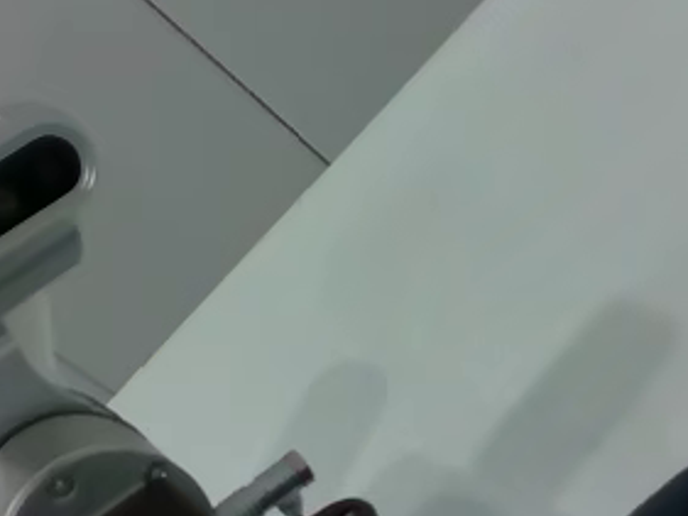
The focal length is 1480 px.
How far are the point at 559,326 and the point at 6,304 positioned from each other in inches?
11.03

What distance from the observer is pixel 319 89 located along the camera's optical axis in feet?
4.745

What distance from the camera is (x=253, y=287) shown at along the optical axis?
802mm

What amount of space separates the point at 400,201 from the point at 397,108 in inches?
3.22

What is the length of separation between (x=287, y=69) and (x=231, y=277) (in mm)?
629

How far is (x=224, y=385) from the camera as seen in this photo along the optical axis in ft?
2.489

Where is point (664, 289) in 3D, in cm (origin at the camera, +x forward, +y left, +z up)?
(57.9, -12.5, -1.3)

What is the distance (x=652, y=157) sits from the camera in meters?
0.636

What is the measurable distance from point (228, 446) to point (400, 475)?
13.1 centimetres

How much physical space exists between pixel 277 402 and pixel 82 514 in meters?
0.361

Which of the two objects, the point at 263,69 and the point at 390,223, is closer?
the point at 390,223

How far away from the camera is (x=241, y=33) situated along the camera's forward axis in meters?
1.390

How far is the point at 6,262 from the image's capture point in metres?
0.377

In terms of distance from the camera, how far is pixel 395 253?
725 mm

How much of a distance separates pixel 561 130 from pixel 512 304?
0.103 meters

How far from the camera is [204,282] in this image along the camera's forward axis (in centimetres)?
151.8

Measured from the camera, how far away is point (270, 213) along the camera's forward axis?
150.3 cm

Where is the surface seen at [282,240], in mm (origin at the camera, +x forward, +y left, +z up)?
(813, 34, 9)

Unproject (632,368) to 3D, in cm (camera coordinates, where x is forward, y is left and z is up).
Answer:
(56.3, -10.9, -4.2)
